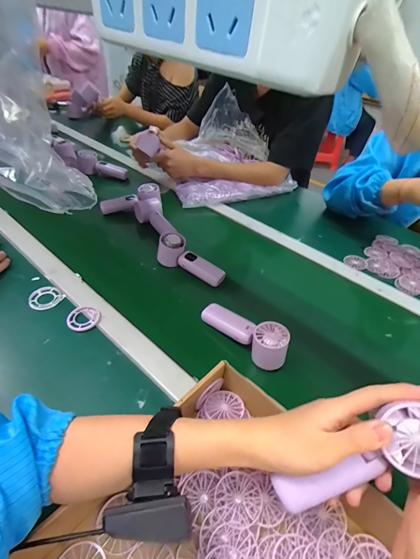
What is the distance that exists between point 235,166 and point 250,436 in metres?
0.84

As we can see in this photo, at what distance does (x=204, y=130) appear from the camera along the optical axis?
103.6 centimetres

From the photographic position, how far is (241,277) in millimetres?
1242

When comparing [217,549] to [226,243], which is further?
[226,243]

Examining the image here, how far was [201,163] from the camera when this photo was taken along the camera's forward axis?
2.904 ft

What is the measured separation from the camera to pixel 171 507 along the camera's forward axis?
0.24 metres

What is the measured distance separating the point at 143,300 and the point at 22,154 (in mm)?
750

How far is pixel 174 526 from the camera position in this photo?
24.0cm

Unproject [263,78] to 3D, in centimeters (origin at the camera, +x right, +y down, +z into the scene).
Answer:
(2.6, -9.6, 14.3)

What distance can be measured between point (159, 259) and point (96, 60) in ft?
5.43

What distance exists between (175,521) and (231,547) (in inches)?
4.07

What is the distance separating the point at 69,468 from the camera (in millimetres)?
243

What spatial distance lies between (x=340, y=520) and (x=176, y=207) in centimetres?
78.7

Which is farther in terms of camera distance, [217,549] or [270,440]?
[217,549]

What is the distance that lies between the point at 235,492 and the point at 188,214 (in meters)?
0.76

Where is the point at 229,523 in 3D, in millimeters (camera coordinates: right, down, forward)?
(20, 253, 309)

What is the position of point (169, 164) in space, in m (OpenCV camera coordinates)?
(-0.112, -0.323, 0.831)

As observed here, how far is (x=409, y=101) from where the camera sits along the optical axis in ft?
0.42

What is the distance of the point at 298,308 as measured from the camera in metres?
1.22

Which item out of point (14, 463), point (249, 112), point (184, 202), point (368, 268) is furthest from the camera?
point (249, 112)

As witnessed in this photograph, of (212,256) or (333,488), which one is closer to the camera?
(333,488)

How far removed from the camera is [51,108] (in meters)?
1.36

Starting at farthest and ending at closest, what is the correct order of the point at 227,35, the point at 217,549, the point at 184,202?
1. the point at 184,202
2. the point at 217,549
3. the point at 227,35
